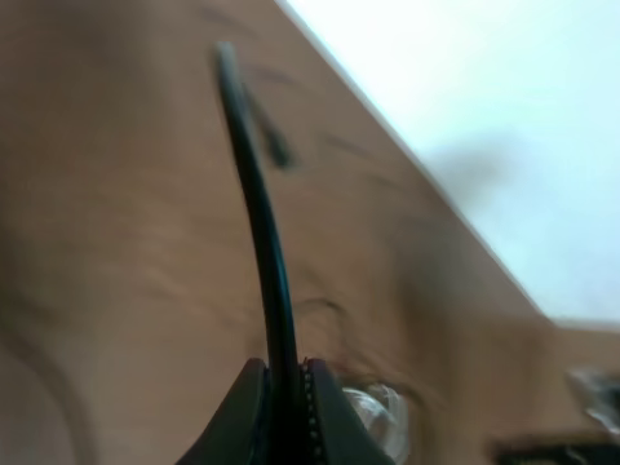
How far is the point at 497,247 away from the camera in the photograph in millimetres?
856

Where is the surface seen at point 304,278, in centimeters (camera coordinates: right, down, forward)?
(-0.8, 5.3, 49.0)

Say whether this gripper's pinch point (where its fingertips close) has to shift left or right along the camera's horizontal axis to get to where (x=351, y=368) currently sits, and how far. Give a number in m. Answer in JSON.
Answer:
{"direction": "right", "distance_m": 0.060}

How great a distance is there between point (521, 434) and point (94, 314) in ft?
3.325

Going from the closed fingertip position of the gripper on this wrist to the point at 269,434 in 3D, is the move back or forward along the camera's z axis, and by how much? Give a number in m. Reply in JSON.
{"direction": "back", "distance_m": 0.018}

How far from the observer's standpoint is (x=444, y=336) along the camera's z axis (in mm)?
744

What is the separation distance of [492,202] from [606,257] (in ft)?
0.823

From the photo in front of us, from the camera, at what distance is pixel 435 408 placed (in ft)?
2.322

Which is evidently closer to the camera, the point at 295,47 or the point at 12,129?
the point at 12,129

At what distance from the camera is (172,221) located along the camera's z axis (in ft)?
1.211

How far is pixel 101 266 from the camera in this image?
1.053ft

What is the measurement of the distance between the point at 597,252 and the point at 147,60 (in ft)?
2.613

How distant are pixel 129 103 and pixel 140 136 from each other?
0.028m

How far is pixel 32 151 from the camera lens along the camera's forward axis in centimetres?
29.0

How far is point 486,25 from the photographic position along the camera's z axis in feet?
1.408

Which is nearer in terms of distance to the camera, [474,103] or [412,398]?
[474,103]

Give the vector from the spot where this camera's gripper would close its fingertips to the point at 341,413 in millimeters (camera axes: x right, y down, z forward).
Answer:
(11, -5, -28)

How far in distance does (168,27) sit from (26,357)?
0.980 feet

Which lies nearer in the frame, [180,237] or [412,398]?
[180,237]

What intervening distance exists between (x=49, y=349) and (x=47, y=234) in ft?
0.273

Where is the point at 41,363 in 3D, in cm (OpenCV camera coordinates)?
(-19.1, 9.3, 28.6)

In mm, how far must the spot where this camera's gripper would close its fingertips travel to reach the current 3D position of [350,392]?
484

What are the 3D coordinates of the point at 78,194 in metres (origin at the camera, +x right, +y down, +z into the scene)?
(-0.178, -0.029, 0.311)

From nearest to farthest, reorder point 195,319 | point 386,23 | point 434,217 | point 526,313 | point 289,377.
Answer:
point 289,377 → point 195,319 → point 386,23 → point 434,217 → point 526,313

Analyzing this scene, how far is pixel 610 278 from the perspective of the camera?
33.05 inches

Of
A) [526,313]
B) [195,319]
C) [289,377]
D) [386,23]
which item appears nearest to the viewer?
[289,377]

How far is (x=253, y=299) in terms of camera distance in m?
0.433
